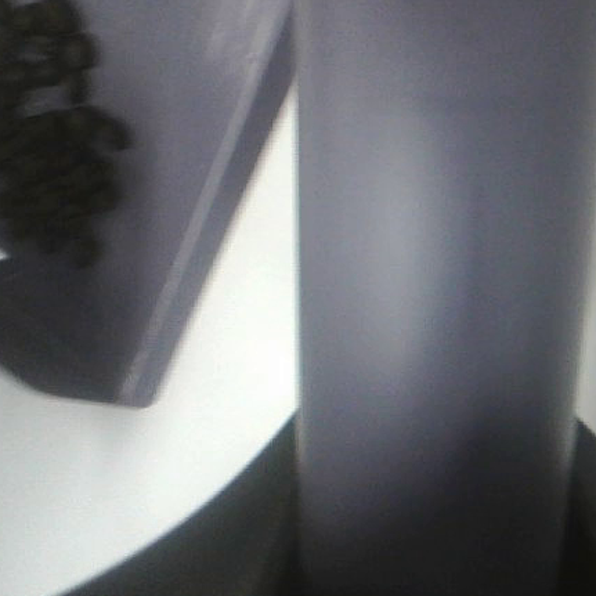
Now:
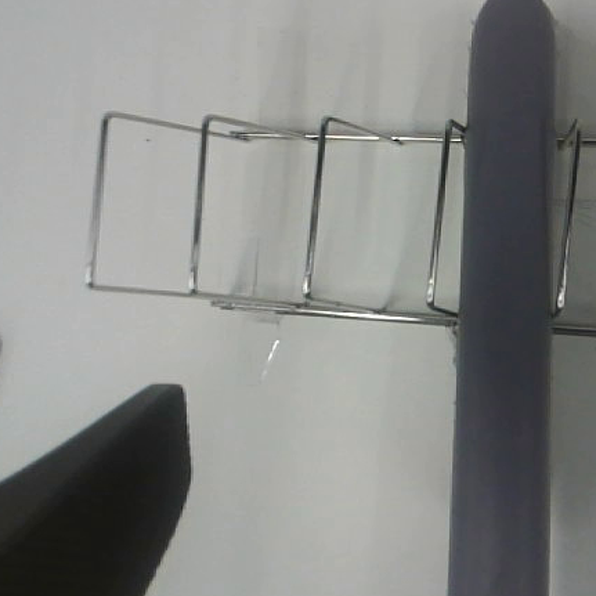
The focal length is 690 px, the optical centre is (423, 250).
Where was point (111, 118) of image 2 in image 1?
out of view
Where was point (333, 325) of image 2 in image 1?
out of view
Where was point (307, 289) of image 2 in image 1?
out of view
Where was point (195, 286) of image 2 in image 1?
out of view
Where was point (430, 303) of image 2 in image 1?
out of view
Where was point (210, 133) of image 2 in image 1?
out of view
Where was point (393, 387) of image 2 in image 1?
out of view
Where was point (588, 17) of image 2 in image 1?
out of view
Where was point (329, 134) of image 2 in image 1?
out of view
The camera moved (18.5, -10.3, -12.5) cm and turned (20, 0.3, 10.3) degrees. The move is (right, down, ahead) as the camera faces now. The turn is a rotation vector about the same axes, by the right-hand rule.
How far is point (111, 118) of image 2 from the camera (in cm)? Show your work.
Match in image 1: out of view, so can't triangulate
Estimated depth: about 33.2 cm
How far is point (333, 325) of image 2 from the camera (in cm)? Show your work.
Match in image 1: out of view, so can't triangulate
Estimated depth: about 31.4 cm
